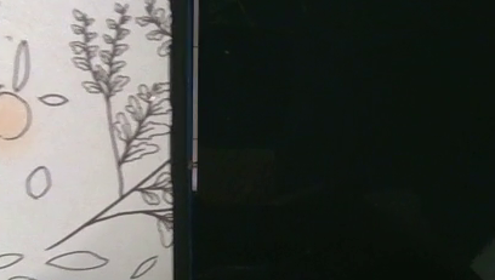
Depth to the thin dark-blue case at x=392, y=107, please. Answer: 0.101m
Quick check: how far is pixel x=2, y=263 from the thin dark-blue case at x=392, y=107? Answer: 0.082m
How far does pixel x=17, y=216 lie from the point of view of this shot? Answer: 0.099m
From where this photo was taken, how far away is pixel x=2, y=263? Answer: 0.100m
